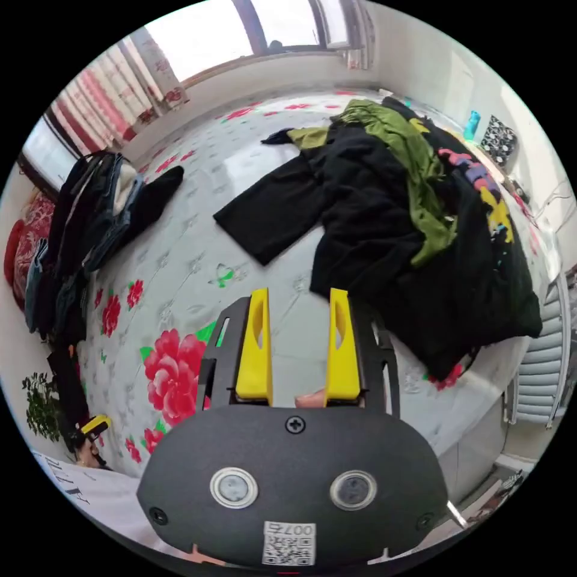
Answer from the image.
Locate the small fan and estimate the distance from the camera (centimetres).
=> no small fan in this image
Camera-to-flowered white bed at (198,240) range in centimetres? Round it.
=> 38 cm
